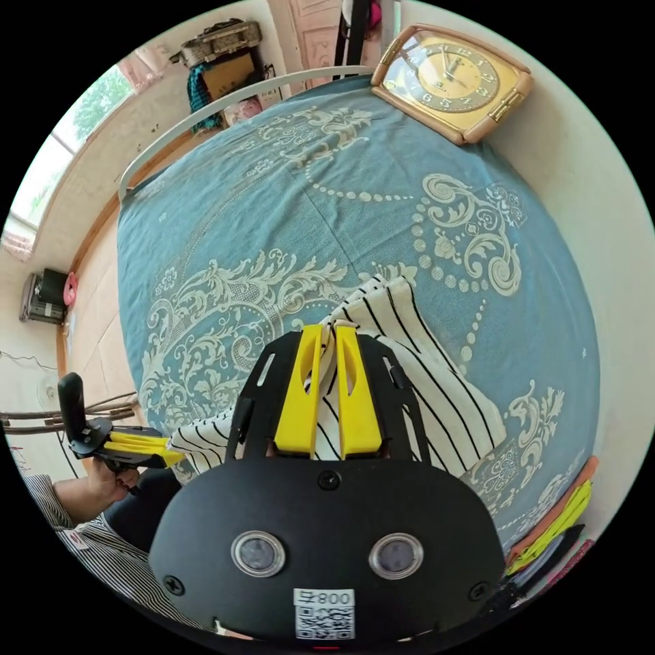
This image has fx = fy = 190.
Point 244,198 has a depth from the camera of 31.7 centimeters.
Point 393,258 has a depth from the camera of 28.8 centimeters.
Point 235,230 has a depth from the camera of 31.0 centimeters.
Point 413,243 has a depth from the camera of 28.8 centimeters.
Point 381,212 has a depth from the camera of 29.6 centimeters.
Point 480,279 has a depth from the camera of 27.4 centimeters.
